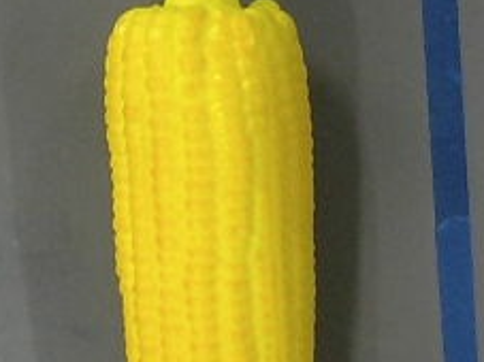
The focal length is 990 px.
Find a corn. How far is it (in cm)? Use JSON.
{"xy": [205, 79], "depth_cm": 22.5}
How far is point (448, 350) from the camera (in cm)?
28.2
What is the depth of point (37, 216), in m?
0.27
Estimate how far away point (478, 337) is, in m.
0.28
